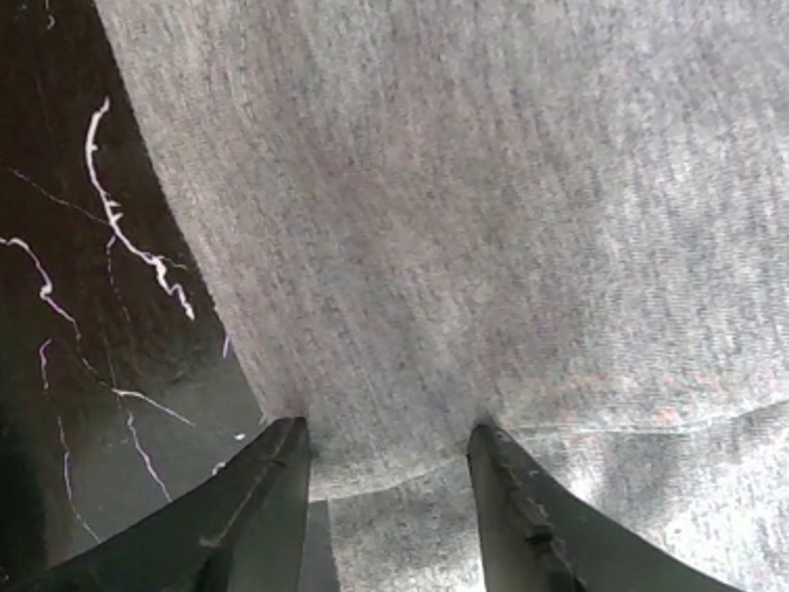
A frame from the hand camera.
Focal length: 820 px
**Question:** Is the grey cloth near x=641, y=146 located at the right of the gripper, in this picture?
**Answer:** yes

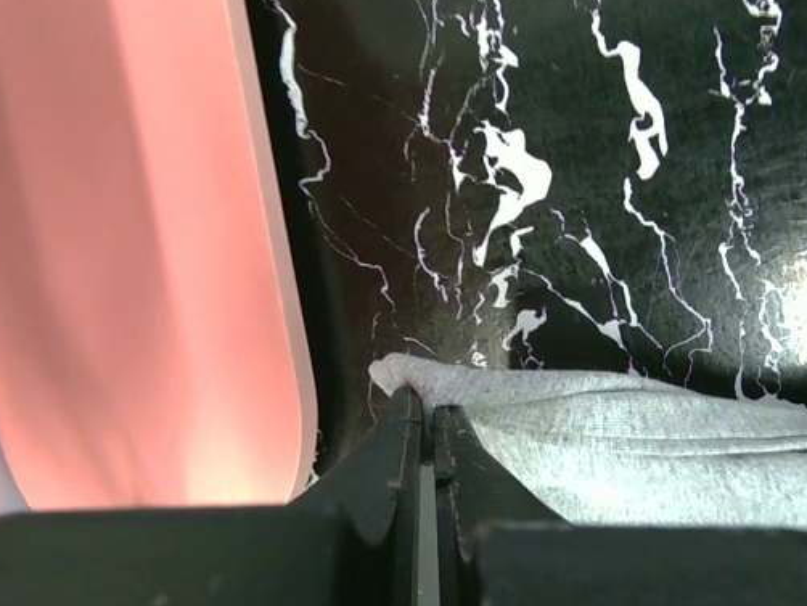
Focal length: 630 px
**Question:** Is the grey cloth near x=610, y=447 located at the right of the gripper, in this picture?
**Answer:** yes

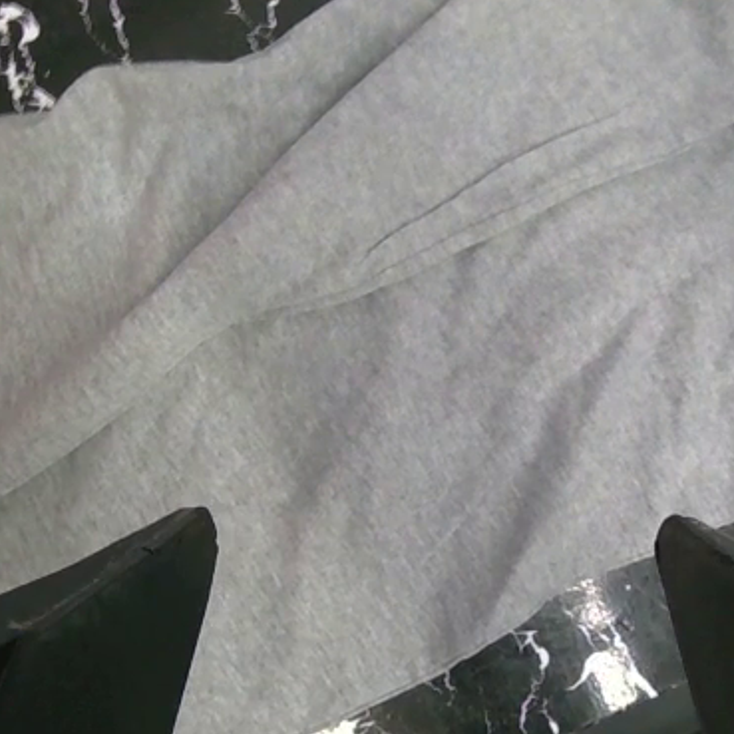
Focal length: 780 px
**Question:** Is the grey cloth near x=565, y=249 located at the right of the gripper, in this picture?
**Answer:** yes

